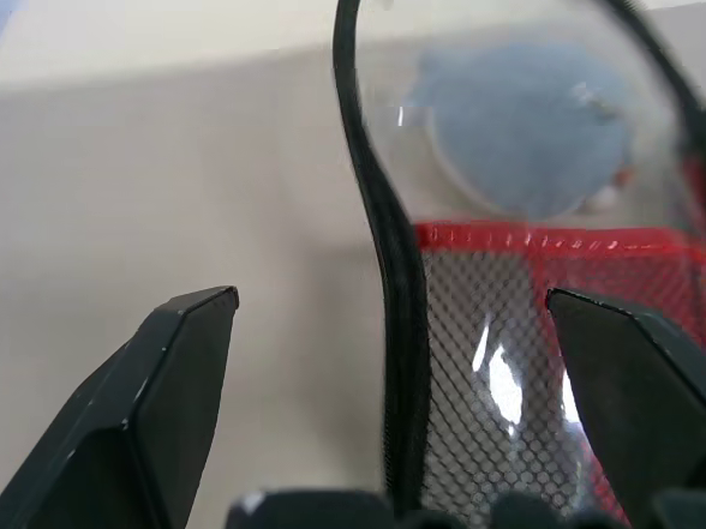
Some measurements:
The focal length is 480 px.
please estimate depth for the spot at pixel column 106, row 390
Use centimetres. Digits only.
6.2

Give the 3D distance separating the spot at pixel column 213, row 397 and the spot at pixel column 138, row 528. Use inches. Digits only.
1.0

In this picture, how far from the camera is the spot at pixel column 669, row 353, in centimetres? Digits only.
6.7

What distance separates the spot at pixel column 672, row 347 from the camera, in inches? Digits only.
2.7

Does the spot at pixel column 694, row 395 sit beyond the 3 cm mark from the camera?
Yes

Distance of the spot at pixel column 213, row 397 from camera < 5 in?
Yes

